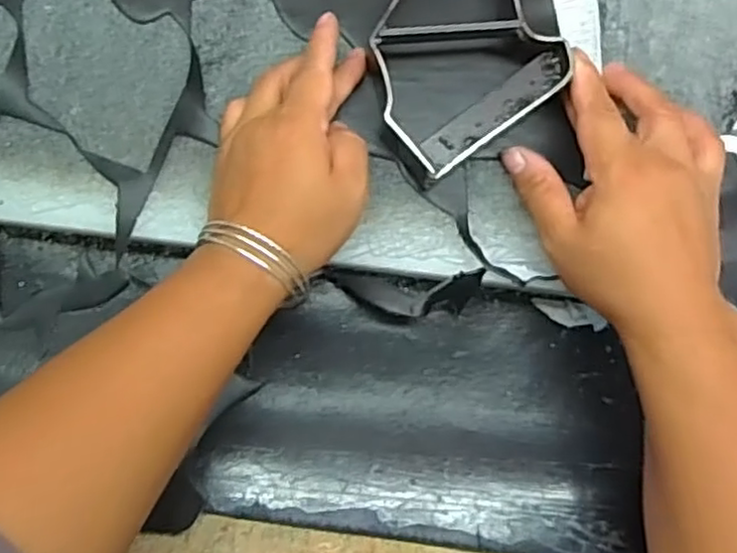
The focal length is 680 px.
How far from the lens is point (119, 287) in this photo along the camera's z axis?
0.410 meters

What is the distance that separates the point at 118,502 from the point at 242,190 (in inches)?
5.99

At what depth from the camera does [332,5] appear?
0.404 m

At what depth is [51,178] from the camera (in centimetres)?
37.7

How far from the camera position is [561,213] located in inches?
14.73

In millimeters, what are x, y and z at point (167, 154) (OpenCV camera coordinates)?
(-120, -72, 384)

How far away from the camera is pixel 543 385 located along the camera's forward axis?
0.437 metres

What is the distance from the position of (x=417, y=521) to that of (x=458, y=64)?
26.1cm

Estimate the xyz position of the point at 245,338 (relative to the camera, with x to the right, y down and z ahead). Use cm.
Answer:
(-6.0, 2.9, 32.5)

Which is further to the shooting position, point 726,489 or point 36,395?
point 726,489

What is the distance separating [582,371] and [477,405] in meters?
0.067

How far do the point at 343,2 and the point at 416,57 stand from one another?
5.8 centimetres

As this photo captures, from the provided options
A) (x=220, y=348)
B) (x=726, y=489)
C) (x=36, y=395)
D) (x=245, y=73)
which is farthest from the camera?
(x=245, y=73)

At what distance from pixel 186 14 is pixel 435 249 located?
0.208 meters

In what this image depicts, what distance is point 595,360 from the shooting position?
1.437ft

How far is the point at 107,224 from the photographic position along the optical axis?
37.9cm

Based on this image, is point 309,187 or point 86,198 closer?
point 309,187

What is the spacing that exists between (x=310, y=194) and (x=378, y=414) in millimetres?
152

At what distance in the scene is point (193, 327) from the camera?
1.000 ft

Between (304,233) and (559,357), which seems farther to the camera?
(559,357)

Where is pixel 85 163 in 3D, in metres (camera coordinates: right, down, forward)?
(-0.169, -0.067, 0.381)

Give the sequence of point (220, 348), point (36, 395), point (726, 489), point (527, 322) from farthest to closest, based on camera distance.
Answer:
1. point (527, 322)
2. point (726, 489)
3. point (220, 348)
4. point (36, 395)

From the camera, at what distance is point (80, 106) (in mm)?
381
